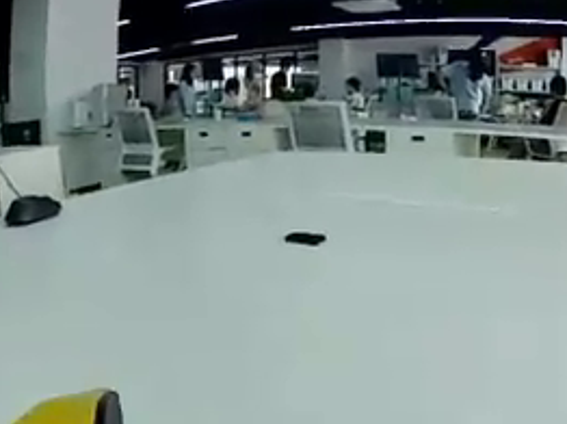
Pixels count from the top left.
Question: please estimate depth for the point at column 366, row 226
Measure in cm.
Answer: approximately 58.1 cm

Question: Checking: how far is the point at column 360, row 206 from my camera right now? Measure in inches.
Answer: approximately 27.3 in

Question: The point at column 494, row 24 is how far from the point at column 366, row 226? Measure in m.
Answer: approximately 5.109 m

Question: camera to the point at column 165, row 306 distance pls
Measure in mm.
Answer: approximately 353 mm

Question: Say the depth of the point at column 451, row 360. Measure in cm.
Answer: approximately 25.2 cm

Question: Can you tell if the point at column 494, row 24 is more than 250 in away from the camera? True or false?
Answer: false

